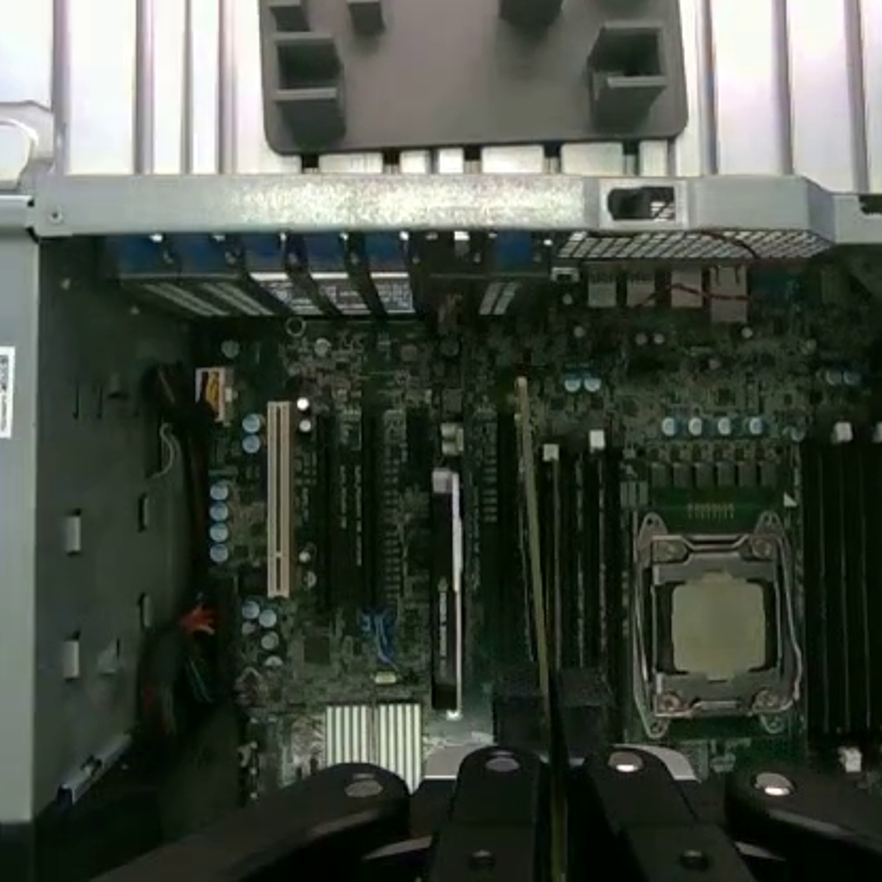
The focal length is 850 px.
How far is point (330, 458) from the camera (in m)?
0.383
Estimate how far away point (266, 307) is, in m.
0.351
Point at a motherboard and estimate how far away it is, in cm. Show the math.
Position in the image: (574, 466)
Endpoints: (209, 549), (803, 516)
Apparent size = √((803 − 209)² + (549 − 516)²) = 595 px
Physical size ≈ 27.4 cm
Distance = focal length × physical size / apparent size = 850 × 27.4 / 595 = 39.1 cm
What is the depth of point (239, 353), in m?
0.385
